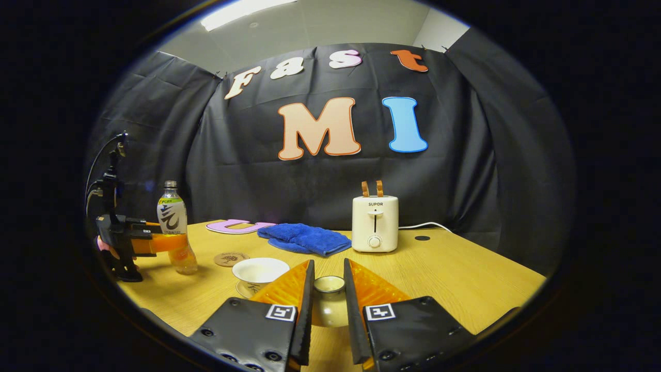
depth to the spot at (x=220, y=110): 0.87 m
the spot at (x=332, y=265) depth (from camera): 0.36 m
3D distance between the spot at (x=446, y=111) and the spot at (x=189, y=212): 1.62 m
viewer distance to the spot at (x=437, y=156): 0.59 m
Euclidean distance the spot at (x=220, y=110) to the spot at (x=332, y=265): 1.28 m
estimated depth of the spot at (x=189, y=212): 0.81 m
